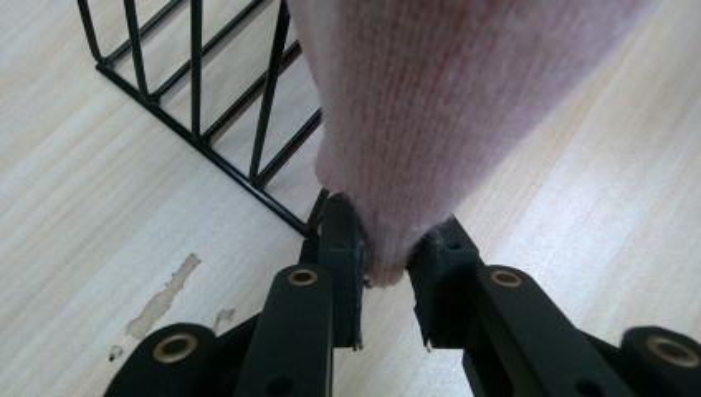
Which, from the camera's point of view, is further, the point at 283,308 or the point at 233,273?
the point at 233,273

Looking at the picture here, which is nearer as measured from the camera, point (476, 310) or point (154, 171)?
point (476, 310)

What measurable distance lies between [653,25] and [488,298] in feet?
0.717

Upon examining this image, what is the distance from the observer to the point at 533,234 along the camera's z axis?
16.1cm

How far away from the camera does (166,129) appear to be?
0.537 ft

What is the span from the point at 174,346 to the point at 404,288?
0.358ft

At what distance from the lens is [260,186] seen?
0.157m

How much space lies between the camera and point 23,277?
0.476 ft

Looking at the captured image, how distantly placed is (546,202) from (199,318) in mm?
159

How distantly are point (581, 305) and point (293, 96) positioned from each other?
15.9 centimetres

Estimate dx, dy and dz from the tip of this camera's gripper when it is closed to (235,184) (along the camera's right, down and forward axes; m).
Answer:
(-0.060, -0.014, 0.045)

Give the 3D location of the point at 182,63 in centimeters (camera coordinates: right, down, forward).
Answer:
(-8.2, -6.6, 17.5)

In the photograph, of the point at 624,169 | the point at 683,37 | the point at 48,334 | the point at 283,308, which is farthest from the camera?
the point at 683,37

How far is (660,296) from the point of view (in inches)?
6.17

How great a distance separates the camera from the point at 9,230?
14.9 centimetres

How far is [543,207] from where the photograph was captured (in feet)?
0.537

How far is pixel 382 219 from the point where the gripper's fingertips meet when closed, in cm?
3.5

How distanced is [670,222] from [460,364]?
12.0 centimetres

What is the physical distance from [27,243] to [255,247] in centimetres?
9.4

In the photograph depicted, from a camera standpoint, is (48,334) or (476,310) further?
(48,334)

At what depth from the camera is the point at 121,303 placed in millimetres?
144

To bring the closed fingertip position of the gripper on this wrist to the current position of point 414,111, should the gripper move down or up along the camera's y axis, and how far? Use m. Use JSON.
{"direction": "up", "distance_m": 0.021}

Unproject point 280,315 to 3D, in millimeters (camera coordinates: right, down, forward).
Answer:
(-12, 20, 61)

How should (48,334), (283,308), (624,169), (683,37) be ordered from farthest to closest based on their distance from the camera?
1. (683,37)
2. (624,169)
3. (48,334)
4. (283,308)

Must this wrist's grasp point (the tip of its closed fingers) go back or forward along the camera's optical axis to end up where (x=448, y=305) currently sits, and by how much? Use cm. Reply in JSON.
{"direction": "back", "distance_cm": 3.6}

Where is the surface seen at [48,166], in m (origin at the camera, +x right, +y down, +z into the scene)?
(-0.134, -0.014, 0.157)

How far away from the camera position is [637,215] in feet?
0.542
